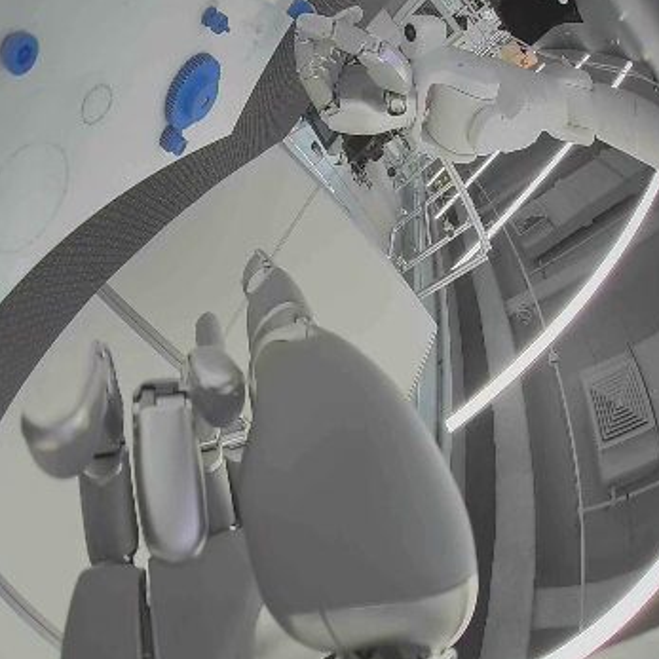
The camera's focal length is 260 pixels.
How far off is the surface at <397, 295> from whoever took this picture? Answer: 1424 mm
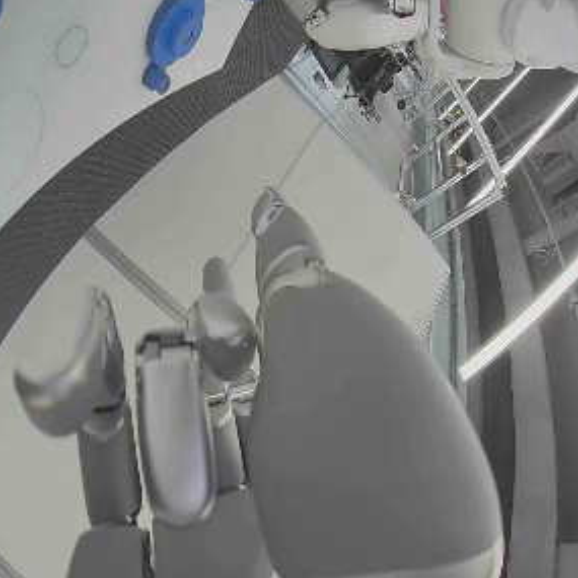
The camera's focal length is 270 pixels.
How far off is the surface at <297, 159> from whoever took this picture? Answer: 1129 mm
